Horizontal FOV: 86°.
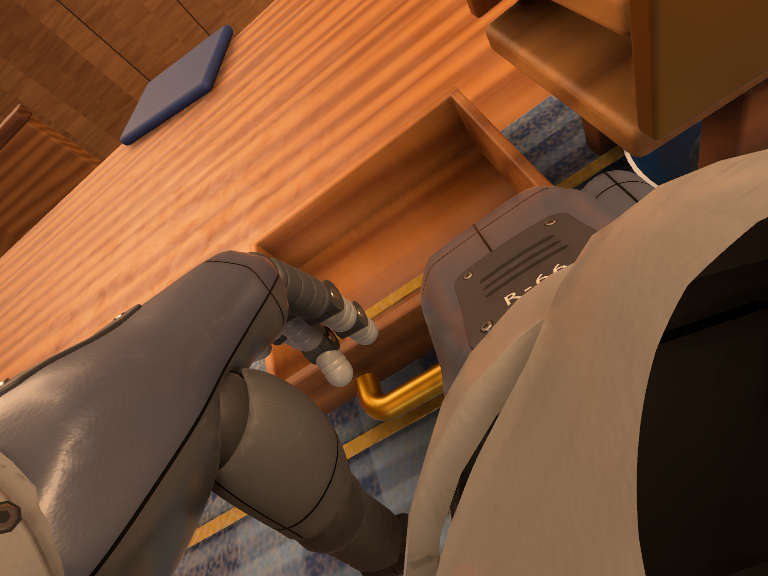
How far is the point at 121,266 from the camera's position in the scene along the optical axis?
665 mm

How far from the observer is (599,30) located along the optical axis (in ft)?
0.564

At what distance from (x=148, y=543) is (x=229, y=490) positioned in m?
0.027

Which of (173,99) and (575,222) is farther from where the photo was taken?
(173,99)

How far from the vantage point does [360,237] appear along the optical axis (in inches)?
14.84

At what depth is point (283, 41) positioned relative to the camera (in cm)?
74.5

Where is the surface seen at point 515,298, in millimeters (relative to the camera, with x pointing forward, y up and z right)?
(81, -2, 26)

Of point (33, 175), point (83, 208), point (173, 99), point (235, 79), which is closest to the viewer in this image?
point (235, 79)

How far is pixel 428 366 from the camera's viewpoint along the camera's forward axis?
28.5cm

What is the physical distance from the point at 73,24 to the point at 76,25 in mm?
15

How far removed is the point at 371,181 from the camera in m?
0.354

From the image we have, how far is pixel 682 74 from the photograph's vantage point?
0.377 ft

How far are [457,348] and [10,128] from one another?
1.810m

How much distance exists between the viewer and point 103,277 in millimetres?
683

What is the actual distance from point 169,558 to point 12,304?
3.606ft

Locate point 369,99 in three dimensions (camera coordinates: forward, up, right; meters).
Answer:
(0.502, 0.230, -0.018)

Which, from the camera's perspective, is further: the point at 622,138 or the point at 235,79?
the point at 235,79

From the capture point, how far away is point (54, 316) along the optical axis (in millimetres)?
718

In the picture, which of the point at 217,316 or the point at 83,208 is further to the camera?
the point at 83,208

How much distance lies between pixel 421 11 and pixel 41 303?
83.8 cm

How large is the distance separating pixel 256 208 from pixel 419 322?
1.139ft

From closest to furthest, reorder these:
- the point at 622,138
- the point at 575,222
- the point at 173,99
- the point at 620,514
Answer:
the point at 620,514, the point at 575,222, the point at 622,138, the point at 173,99

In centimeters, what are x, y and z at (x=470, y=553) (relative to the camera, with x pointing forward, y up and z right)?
(2.7, -1.7, 0.6)
